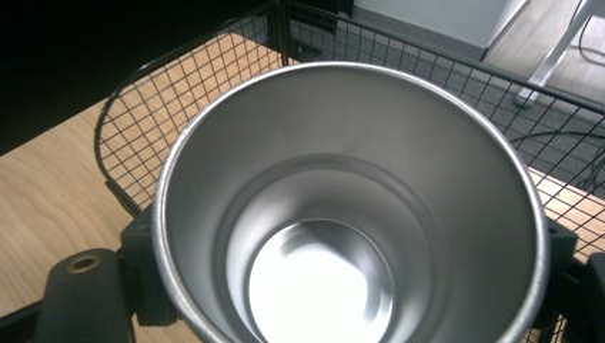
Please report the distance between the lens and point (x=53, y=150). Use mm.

The camera is 394 mm from point (x=53, y=150).

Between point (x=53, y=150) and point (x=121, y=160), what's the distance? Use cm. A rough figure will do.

10 cm

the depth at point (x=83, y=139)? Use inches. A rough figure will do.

Maybe 16 in.

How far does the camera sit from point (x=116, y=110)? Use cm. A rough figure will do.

It's 44 cm away.

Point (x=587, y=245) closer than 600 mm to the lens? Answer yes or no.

Yes

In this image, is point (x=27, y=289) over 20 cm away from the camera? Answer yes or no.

Yes

